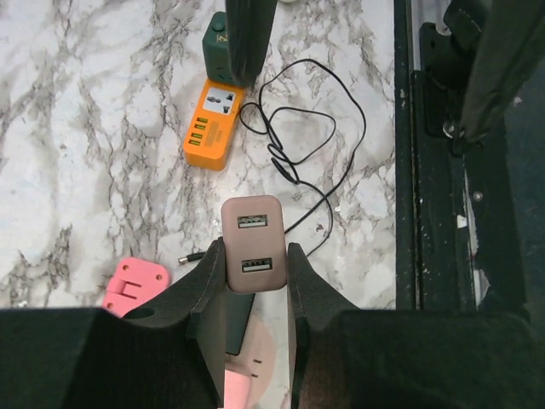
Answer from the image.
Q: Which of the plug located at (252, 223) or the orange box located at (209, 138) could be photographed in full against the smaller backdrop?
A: the plug
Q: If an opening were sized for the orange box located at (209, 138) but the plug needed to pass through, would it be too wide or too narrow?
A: too wide
